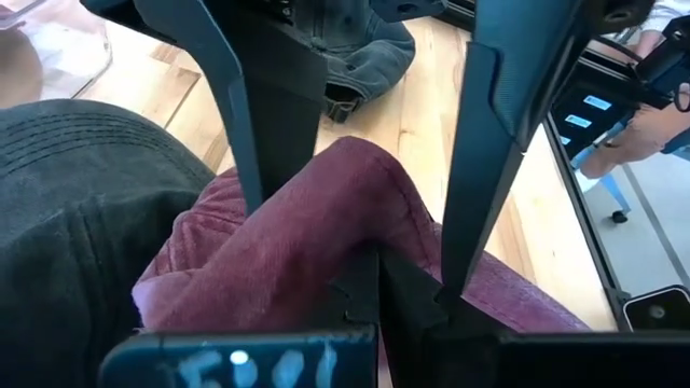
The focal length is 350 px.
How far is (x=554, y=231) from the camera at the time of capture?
331 mm

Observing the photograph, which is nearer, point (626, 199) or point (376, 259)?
point (376, 259)

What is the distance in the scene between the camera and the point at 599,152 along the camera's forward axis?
57.35 inches

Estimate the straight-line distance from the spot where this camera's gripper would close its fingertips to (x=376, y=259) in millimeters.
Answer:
19

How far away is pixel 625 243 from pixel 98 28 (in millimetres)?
2149

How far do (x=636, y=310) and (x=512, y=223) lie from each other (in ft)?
0.35

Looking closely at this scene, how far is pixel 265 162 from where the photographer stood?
0.12 meters

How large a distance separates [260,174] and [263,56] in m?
0.04

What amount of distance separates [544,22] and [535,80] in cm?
1.0

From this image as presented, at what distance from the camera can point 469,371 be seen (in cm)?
4.6

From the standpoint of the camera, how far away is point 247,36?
10.6 centimetres

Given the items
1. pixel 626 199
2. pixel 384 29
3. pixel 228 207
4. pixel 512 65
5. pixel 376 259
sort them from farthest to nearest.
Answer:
1. pixel 626 199
2. pixel 384 29
3. pixel 228 207
4. pixel 376 259
5. pixel 512 65

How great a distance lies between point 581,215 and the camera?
0.34 meters

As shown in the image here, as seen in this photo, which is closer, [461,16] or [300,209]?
[300,209]

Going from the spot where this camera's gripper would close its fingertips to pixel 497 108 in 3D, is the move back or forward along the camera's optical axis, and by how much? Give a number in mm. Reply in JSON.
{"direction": "back", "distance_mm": 38}

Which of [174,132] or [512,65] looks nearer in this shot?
[512,65]

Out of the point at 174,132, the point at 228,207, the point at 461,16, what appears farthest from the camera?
the point at 461,16

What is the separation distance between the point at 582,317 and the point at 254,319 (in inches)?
11.39

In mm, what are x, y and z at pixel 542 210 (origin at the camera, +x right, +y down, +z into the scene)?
(192, 13, 343)

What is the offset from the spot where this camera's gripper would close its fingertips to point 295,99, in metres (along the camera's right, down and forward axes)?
(-0.029, -0.055, 0.020)

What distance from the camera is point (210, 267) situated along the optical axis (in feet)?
0.31

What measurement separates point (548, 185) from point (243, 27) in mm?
362

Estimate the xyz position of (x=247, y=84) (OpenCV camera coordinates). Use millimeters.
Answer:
(-31, -35, 107)

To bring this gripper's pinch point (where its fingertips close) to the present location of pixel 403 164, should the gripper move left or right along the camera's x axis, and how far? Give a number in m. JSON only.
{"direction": "right", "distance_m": 0.040}

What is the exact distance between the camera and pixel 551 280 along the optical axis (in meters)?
0.29

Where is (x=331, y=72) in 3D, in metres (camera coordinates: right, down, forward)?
(-0.014, -0.107, 0.298)

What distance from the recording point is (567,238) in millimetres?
329
